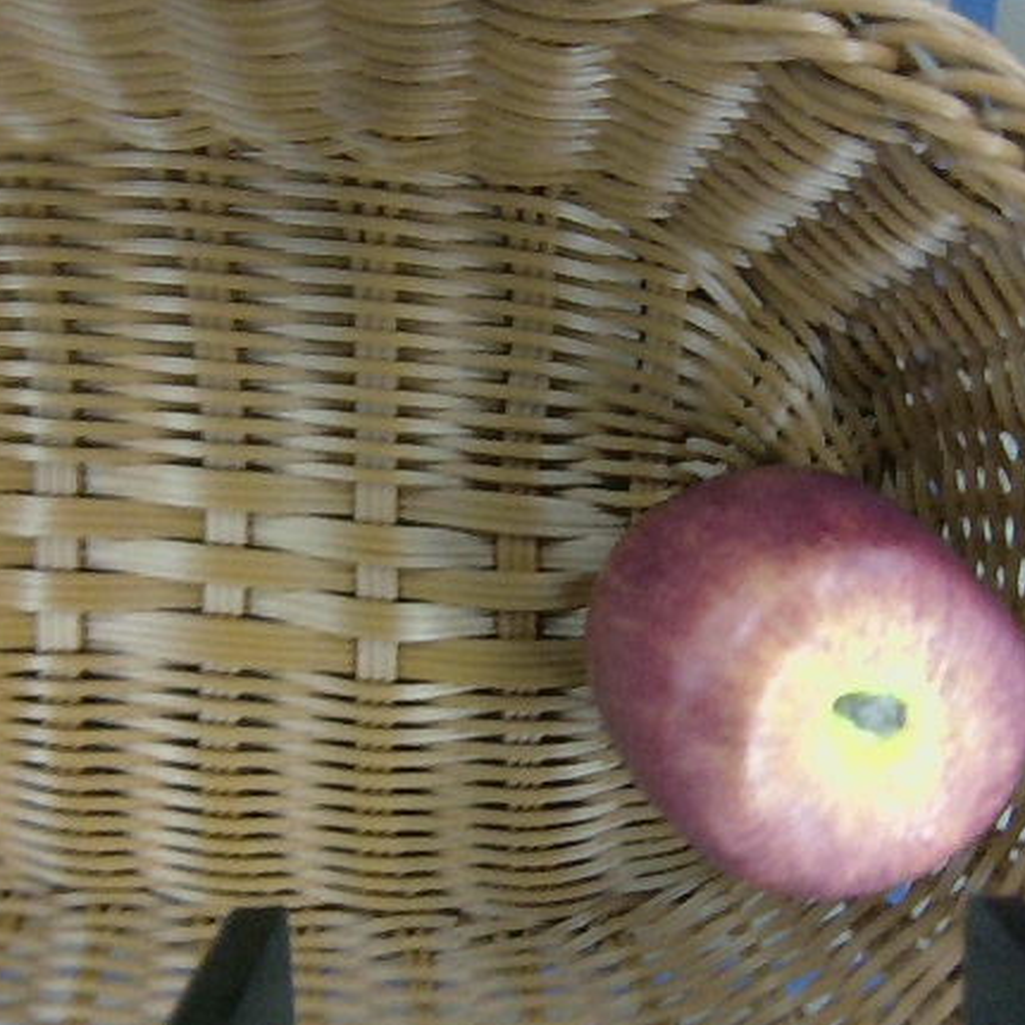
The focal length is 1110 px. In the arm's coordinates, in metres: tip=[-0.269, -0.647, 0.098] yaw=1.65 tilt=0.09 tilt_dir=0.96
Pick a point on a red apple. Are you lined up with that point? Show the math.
Red apple: at (816, 687)
Spot straight below the gripper: (569, 725)
Gap right in the picture ~ 0.034 m
Gap up in the picture ~ 0.028 m
Picture right, in the arm's axes = (cos(yaw), sin(yaw)) = (cos(1.65), sin(1.65)) = (-0.079, 0.997)
Picture up, in the arm's axes = (-sin(yaw), cos(yaw)) = (-0.997, -0.079)
Move = gap right * picture right + gap up * picture up = 0.034 * (-0.079, 0.997) + 0.028 * (-0.997, -0.079) = (-0.031, 0.032) m
New position = tip + move = (-0.269, -0.647) + (-0.031, 0.032) = (-0.300, -0.615) m
Length of the move = sqrt((-0.031)**2 + 0.032**2) = 0.045 m
Lined up (within 0.02 m)? 0.045 >= 0.02, so no
